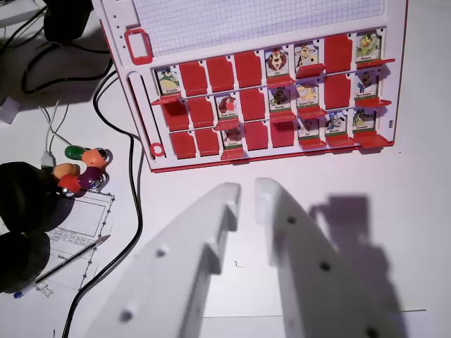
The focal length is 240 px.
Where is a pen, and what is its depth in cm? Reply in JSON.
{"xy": [94, 244], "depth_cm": 31.8}
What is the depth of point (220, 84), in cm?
27.7
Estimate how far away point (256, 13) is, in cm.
24.6
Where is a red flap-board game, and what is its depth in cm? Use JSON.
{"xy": [230, 81], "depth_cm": 27.5}
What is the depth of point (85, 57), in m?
0.450
